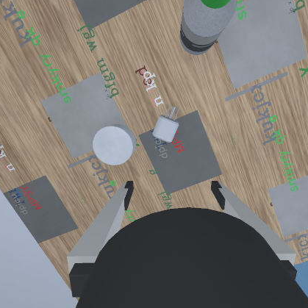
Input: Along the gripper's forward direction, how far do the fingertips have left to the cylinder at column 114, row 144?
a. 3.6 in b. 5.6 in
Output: a. 3.6 in
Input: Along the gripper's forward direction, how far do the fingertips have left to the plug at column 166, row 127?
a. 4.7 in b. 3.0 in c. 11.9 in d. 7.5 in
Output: b. 3.0 in
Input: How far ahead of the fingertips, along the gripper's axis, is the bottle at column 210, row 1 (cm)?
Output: 0.5 cm.
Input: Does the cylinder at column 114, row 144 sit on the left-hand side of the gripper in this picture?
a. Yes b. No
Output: a. Yes
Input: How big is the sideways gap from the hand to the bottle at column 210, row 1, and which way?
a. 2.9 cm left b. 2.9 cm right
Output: b. 2.9 cm right
